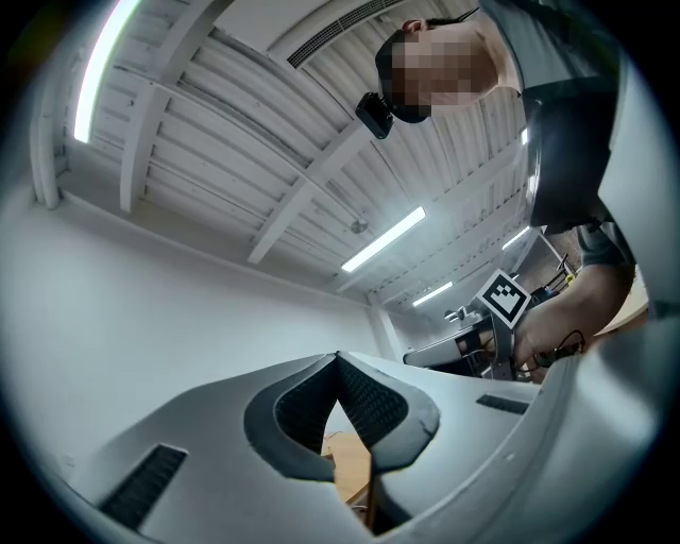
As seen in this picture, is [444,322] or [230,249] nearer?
[230,249]

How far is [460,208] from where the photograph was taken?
6.946 ft

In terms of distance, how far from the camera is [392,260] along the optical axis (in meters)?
2.811

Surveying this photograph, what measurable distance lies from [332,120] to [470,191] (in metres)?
1.963

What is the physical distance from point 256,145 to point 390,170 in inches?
51.54

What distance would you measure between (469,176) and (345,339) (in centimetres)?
299.9

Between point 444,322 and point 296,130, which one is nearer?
point 296,130

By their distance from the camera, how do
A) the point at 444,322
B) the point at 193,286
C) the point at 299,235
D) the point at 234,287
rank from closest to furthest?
the point at 193,286 → the point at 234,287 → the point at 299,235 → the point at 444,322

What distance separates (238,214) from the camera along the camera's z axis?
1489 millimetres

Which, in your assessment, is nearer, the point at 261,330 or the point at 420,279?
the point at 261,330

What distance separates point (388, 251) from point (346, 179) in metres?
1.275

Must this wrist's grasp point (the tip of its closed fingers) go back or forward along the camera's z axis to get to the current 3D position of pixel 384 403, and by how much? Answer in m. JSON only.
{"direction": "back", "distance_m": 0.040}

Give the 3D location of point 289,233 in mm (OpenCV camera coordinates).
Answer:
(-581, -423, 1857)

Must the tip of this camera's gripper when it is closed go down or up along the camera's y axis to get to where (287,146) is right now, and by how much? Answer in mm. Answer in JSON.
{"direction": "up", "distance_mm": 1098}

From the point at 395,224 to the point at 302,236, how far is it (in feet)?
3.645

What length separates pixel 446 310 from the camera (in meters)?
4.598

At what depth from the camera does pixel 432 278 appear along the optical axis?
12.722 feet

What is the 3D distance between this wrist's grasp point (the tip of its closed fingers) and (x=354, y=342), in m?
2.636

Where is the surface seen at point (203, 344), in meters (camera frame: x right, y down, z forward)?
(-1.157, 0.663, 1.057)

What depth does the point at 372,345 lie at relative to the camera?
273.9 cm

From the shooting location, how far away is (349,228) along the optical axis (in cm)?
201.9

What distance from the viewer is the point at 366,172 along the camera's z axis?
4.826 ft

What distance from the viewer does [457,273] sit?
3.891 metres

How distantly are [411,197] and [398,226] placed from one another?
2.278 ft

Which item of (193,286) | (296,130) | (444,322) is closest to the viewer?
(296,130)

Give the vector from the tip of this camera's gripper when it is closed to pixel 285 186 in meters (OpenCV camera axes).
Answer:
(-0.518, -0.851, 1.306)

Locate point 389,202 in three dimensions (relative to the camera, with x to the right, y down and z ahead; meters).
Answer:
(0.629, -0.804, 1.813)
